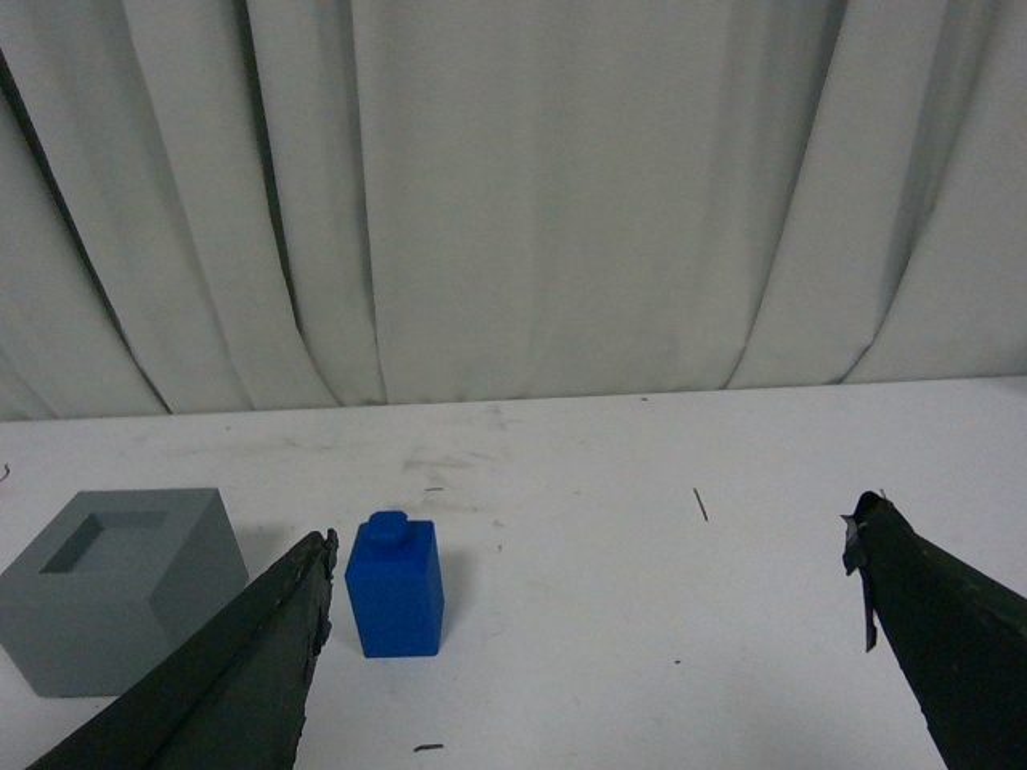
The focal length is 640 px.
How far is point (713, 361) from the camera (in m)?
0.609
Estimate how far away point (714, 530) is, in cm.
47.0
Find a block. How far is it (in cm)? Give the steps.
Location: (393, 576)
Opposite edges: (346, 590), (440, 579)
Span in pixels = √((440 - 346)² + (590 - 579)²) = 95 px
True span ≈ 5.3 cm
Depth = focal length · true span / span in pixels = 640 · 5.3 / 95 = 35.7 cm
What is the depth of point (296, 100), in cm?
43.7
